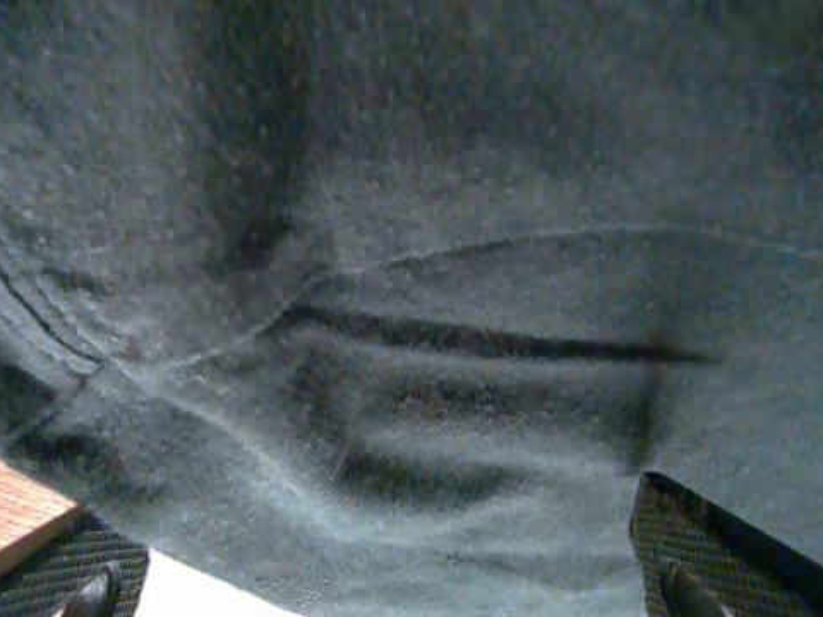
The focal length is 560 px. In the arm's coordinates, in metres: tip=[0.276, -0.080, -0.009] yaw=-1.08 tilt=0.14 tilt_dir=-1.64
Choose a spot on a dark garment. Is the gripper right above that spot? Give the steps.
Dark garment: at (345, 271)
Where the gripper would land: (390, 506)
Gap right in the picture ≈ -0.006 m
Gap up in the picture ≈ 0.044 m
Picture right, in the arm's axes = (cos(yaw), sin(yaw)) = (cos(-1.08), sin(-1.08)) = (0.471, -0.882)
Picture up, in the arm's axes = (-sin(yaw), cos(yaw)) = (0.882, 0.471)
Move = gap right × picture right + gap up × picture up = -0.006 × (0.471, -0.882) + 0.044 × (0.882, 0.471) = (0.036, 0.026) m
Goal = tip + move = (0.276, -0.080) + (0.036, 0.026) = (0.312, -0.054) m
Distance to move = √(0.036² + 0.026²) = 0.044 m
Lined up (within 0.02 m)? 0.044 ≥ 0.02, so no
